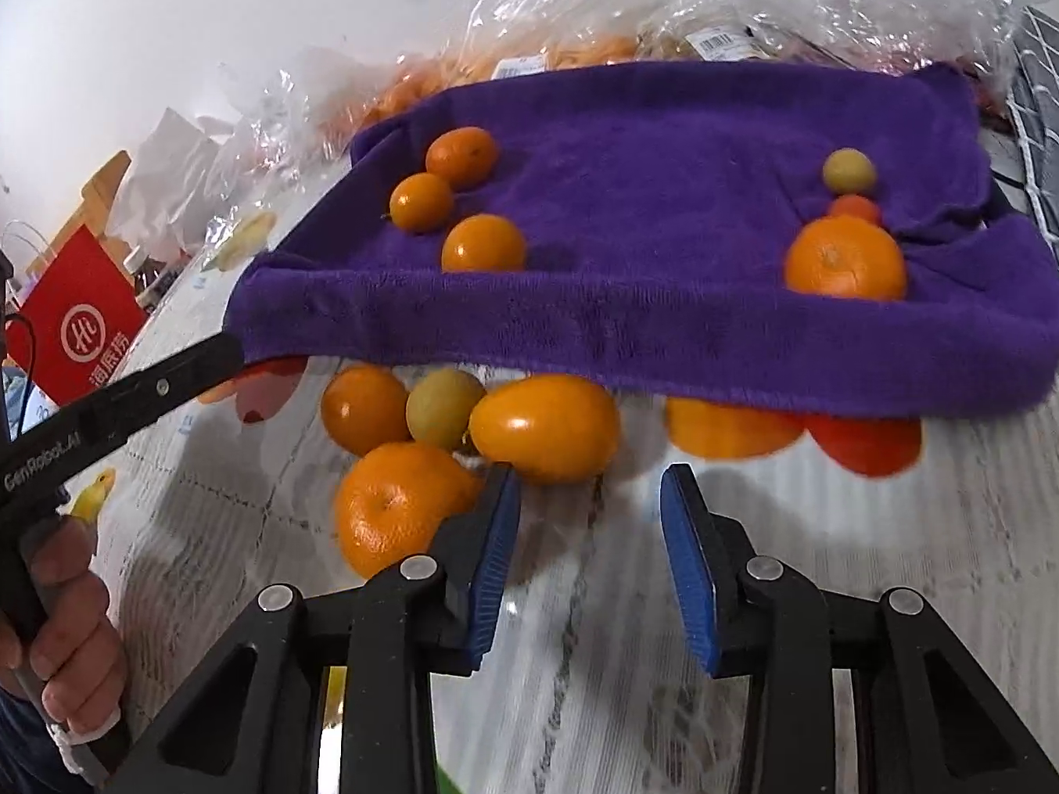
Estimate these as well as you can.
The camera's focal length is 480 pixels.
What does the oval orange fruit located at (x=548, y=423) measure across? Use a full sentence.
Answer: A grasp on the oval orange fruit located at (x=548, y=423) requires a jaw opening of about 2.8 cm.
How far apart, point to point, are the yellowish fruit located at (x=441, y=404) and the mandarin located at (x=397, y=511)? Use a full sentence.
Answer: In the real scene, the yellowish fruit located at (x=441, y=404) and the mandarin are separated by 4.0 cm, point to point.
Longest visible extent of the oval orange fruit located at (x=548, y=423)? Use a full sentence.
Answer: The longest side of the oval orange fruit located at (x=548, y=423) is approximately 4.1 cm.
